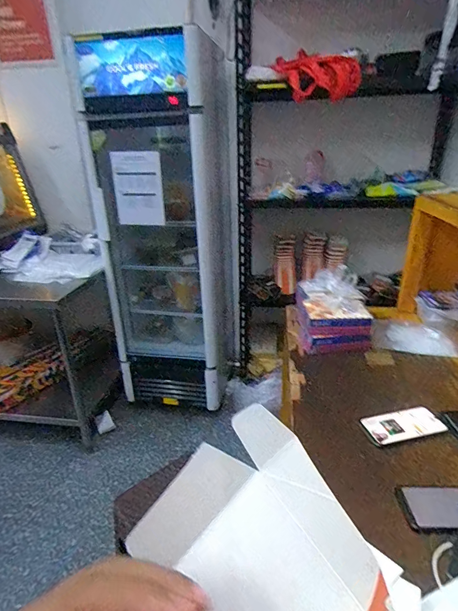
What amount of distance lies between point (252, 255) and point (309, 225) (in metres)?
0.33

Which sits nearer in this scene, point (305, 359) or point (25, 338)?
point (305, 359)

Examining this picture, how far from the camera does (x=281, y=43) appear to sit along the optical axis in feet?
5.26

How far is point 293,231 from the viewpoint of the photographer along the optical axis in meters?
1.82

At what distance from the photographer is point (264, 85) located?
1.48m

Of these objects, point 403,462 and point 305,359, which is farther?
point 305,359

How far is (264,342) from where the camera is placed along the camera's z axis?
1986 mm

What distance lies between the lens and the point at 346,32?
4.967 ft

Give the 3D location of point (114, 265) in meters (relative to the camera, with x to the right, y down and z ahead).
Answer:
(-0.530, -0.186, 1.706)

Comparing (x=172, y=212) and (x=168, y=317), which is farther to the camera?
(x=168, y=317)

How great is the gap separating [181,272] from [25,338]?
0.78 metres

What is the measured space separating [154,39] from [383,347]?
126.3 cm

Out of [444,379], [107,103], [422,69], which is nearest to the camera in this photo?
[444,379]

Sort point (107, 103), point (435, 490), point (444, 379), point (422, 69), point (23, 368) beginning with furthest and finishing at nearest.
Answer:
point (23, 368), point (422, 69), point (107, 103), point (444, 379), point (435, 490)

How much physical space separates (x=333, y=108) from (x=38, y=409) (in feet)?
6.31

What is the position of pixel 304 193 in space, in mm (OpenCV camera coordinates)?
(352, -524, 1720)

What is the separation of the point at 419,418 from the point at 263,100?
1.35 metres

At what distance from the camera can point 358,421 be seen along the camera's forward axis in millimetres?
775

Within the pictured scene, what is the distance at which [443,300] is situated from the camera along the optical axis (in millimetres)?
1162

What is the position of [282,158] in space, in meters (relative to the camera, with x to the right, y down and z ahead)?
(0.251, -0.693, 1.732)

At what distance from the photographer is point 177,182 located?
1486mm

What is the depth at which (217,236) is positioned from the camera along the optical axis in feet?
5.81

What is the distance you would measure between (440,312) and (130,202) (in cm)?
121.6
